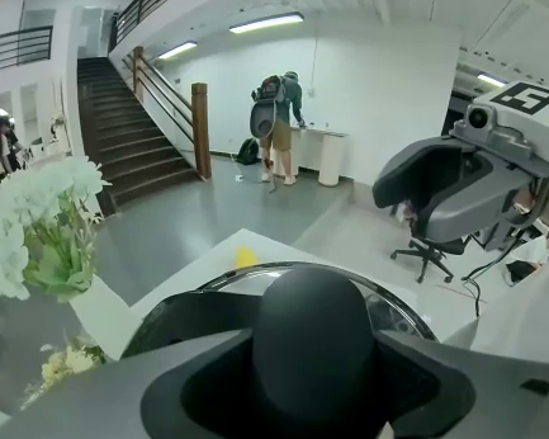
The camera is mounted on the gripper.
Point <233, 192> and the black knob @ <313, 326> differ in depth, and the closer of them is the black knob @ <313, 326>.
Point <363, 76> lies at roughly 7ft from the camera.
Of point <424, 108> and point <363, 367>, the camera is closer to point <363, 367>.
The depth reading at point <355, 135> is 8ft.
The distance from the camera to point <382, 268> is 5ft.
